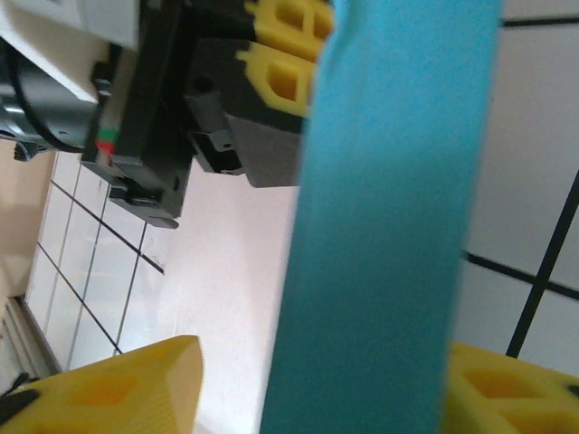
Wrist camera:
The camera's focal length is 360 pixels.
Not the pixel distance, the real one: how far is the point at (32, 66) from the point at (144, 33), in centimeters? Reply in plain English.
A string stretched from the point at (32, 66) to the point at (144, 33) would measure 4.2 centimeters.
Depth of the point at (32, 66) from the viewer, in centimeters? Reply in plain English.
The point at (32, 66) lies at roughly 11.4 centimeters from the camera.
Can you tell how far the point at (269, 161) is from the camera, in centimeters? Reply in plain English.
The distance between the lens and the point at (269, 161) is 12.5 centimeters.
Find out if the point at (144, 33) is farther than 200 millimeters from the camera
No
